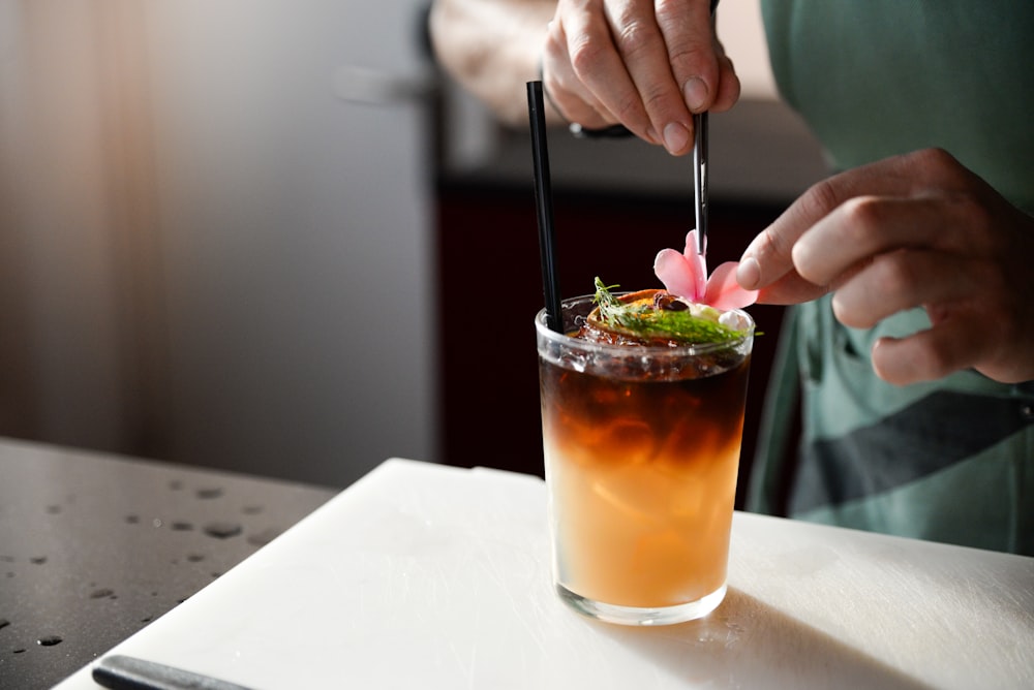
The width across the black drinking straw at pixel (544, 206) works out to 0.7 cm.
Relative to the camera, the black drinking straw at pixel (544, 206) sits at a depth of 70.4 cm.
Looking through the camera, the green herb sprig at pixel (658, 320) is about 67.4 cm away.
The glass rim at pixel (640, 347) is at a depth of 66.6 cm.
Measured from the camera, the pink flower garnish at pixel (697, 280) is 70.4 cm away.
